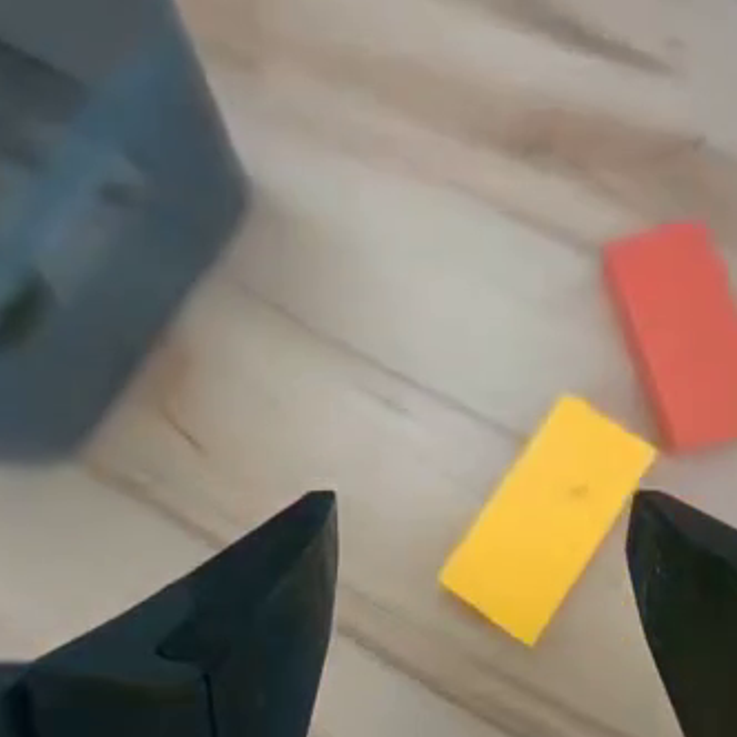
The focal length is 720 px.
If the camera image were flipped horizontally, on which side of the red block at <693, 334> would the yellow block at <551, 518> appear, left or right?
1. left 2. right

2

If this photo were flipped vertically, which side would the yellow block at <551, 518> be on, right or left?
1. right 2. left

1

Relative to the red block at <693, 334>, is steering to the right a move away from or toward it?
1. away from 2. toward

2

